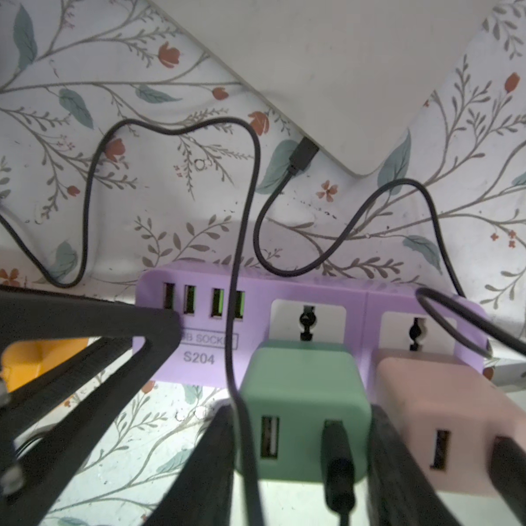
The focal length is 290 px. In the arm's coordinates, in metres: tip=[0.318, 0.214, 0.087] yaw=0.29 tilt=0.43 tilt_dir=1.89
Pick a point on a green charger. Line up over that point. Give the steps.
Green charger: at (303, 387)
Spot straight below the gripper: (302, 425)
Gap right in the image ≈ 0.001 m
Gap up in the image ≈ 0.014 m
Image right, in the arm's axes = (cos(yaw), sin(yaw)) = (cos(0.29), sin(0.29)) = (0.958, 0.286)
Image up, in the arm's axes = (-sin(yaw), cos(yaw)) = (-0.286, 0.958)
Move = gap right × image right + gap up × image up = 0.001 × (0.958, 0.286) + 0.014 × (-0.286, 0.958) = (-0.003, 0.014) m
Goal = tip + move = (0.318, 0.214) + (-0.003, 0.014) = (0.315, 0.228) m
Distance to move = √((-0.003)² + 0.014²) = 0.014 m
Already lined up (within 0.02 m)? 0.014 < 0.02, so yes
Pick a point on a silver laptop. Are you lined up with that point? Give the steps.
Silver laptop: at (339, 68)
Spot straight below the gripper: (302, 425)
Gap right in the image ≈ 0.017 m
Gap up in the image ≈ 0.138 m
Image right, in the arm's axes = (cos(yaw), sin(yaw)) = (cos(0.29), sin(0.29)) = (0.958, 0.286)
Image up, in the arm's axes = (-sin(yaw), cos(yaw)) = (-0.286, 0.958)
Move = gap right × image right + gap up × image up = 0.017 × (0.958, 0.286) + 0.138 × (-0.286, 0.958) = (-0.023, 0.137) m
Goal = tip + move = (0.318, 0.214) + (-0.023, 0.137) = (0.295, 0.351) m
Distance to move = √((-0.023)² + 0.137²) = 0.139 m
Lined up (within 0.02 m)? 0.139 ≥ 0.02, so no
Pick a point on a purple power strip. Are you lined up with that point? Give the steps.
Purple power strip: at (357, 296)
Spot straight below the gripper: (302, 425)
Gap right in the image ≈ 0.025 m
Gap up in the image ≈ 0.033 m
Image right, in the arm's axes = (cos(yaw), sin(yaw)) = (cos(0.29), sin(0.29)) = (0.958, 0.286)
Image up, in the arm's axes = (-sin(yaw), cos(yaw)) = (-0.286, 0.958)
Move = gap right × image right + gap up × image up = 0.025 × (0.958, 0.286) + 0.033 × (-0.286, 0.958) = (0.015, 0.039) m
Goal = tip + move = (0.318, 0.214) + (0.015, 0.039) = (0.333, 0.253) m
Distance to move = √(0.015² + 0.039²) = 0.042 m
Lined up (within 0.02 m)? 0.042 ≥ 0.02, so no
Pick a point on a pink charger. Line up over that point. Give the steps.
Pink charger: at (449, 409)
Spot straight below the gripper: (302, 425)
Gap right in the image ≈ 0.047 m
Gap up in the image ≈ 0.006 m
Image right, in the arm's axes = (cos(yaw), sin(yaw)) = (cos(0.29), sin(0.29)) = (0.958, 0.286)
Image up, in the arm's axes = (-sin(yaw), cos(yaw)) = (-0.286, 0.958)
Move = gap right × image right + gap up × image up = 0.047 × (0.958, 0.286) + 0.006 × (-0.286, 0.958) = (0.043, 0.019) m
Goal = tip + move = (0.318, 0.214) + (0.043, 0.019) = (0.361, 0.233) m
Distance to move = √(0.043² + 0.019²) = 0.047 m
Already lined up (within 0.02 m)? 0.047 ≥ 0.02, so no
